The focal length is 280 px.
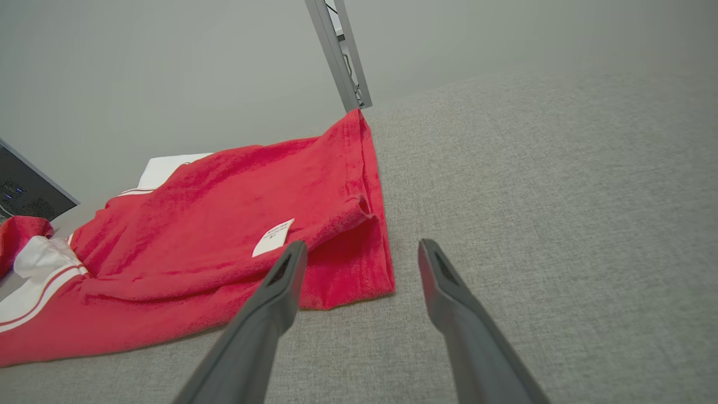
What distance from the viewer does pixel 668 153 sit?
16.4cm

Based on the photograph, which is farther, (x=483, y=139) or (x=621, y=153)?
(x=483, y=139)

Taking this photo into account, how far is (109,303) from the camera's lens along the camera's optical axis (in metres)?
0.20

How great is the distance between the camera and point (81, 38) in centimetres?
55.2

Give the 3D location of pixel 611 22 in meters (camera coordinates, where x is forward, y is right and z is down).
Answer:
(0.501, 0.482, -0.385)

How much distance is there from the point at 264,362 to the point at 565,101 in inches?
11.72

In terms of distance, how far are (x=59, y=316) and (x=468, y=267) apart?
0.31m

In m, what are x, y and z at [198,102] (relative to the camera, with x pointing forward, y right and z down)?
(0.646, -0.383, -0.286)

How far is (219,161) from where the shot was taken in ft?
0.96

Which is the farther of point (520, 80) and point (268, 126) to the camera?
point (268, 126)

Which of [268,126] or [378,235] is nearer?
[378,235]

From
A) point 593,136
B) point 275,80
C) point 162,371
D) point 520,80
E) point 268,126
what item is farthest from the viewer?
point 268,126

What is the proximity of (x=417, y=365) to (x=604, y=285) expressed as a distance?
0.10 m

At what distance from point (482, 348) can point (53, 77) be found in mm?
997

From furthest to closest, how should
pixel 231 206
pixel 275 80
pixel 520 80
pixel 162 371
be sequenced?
pixel 275 80 → pixel 520 80 → pixel 231 206 → pixel 162 371

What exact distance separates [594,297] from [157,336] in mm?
247

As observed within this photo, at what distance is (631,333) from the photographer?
0.11 meters

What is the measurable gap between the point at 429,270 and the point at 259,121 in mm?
695

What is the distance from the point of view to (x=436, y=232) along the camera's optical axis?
17.3cm

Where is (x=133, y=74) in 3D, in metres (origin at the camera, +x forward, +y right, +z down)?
(0.604, -0.513, -0.338)

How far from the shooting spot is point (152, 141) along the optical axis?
71.7 centimetres

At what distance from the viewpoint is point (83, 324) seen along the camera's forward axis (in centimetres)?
19.7

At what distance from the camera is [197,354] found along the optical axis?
0.535ft
